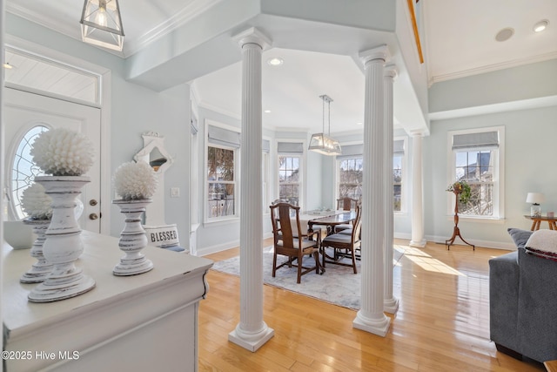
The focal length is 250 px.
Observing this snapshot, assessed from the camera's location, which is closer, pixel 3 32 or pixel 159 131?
pixel 3 32

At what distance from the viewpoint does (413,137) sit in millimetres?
5328

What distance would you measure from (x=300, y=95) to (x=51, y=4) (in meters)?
3.20

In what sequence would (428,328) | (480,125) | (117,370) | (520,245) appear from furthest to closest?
1. (480,125)
2. (428,328)
3. (520,245)
4. (117,370)

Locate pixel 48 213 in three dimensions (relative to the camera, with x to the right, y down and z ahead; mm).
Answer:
(-709, 86, 765)

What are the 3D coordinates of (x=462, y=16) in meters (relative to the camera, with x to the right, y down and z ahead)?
(2.85, -2.61, 3.85)

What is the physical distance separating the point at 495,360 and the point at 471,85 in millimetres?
4663

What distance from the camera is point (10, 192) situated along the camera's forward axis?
2.11 metres

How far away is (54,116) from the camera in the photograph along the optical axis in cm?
241

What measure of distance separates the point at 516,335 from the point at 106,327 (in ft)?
8.38

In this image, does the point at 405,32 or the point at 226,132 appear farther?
the point at 226,132

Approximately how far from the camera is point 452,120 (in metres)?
5.35

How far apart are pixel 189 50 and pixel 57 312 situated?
7.81 ft

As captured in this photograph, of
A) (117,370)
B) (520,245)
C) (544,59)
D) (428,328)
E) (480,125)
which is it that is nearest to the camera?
(117,370)

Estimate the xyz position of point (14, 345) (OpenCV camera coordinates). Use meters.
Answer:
(-0.48, 0.29, 0.45)

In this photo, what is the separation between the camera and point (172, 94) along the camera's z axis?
11.3ft

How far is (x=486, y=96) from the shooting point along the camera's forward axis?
14.8 ft

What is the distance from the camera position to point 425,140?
5.68 metres

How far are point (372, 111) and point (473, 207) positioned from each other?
15.2 feet

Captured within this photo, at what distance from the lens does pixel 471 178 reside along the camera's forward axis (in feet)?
17.2

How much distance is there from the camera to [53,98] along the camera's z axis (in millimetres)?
2400

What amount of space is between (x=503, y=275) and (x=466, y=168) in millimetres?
4297
